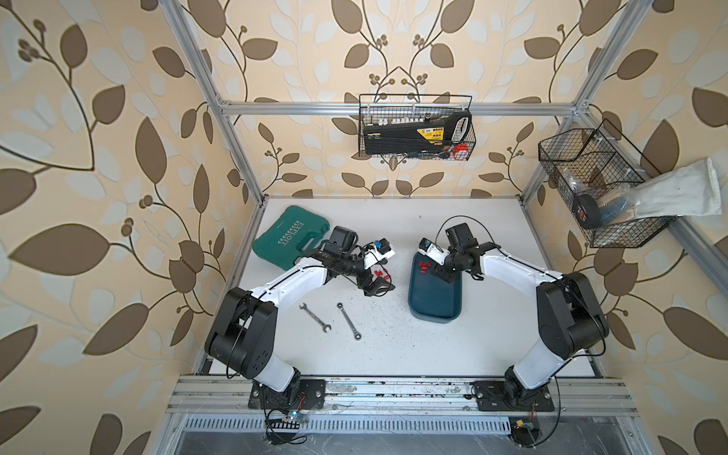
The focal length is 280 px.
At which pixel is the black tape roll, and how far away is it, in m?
(587, 211), 0.679 m
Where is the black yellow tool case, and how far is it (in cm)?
(433, 135), 84.9 cm
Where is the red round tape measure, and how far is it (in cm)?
(460, 151), 87.7 cm
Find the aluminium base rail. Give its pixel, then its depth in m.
(344, 399), 0.755 m
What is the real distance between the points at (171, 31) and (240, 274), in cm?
75.1
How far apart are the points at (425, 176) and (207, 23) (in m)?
0.87
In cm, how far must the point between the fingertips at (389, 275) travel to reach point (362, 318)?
18.2
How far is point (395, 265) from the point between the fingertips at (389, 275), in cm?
19.4
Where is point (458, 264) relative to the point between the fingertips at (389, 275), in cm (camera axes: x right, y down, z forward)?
19.1, -3.8, -4.9
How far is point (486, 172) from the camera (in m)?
1.16
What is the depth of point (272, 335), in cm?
47.0
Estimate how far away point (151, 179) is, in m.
0.69
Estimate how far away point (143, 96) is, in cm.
66.9
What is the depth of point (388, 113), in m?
0.94
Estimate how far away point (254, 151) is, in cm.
108.8
